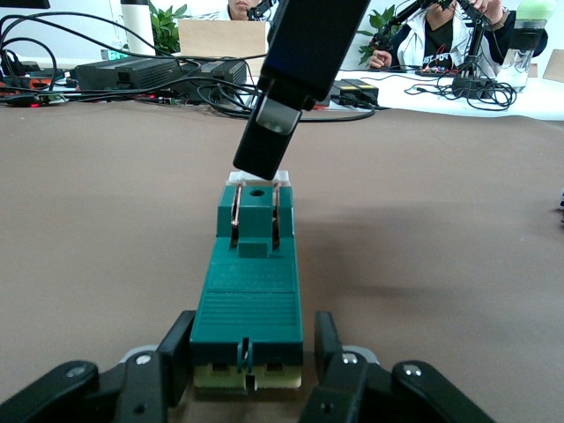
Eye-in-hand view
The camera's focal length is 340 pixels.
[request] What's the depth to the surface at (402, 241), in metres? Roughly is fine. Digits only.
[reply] 0.25
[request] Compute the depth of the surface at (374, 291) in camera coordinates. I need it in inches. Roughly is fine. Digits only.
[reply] 8
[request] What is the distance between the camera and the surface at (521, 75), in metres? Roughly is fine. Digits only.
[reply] 0.89
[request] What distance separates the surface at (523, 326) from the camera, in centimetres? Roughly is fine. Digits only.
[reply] 18
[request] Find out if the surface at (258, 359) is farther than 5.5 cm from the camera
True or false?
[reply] True.
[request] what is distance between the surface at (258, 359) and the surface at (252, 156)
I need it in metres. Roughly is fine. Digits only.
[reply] 0.10
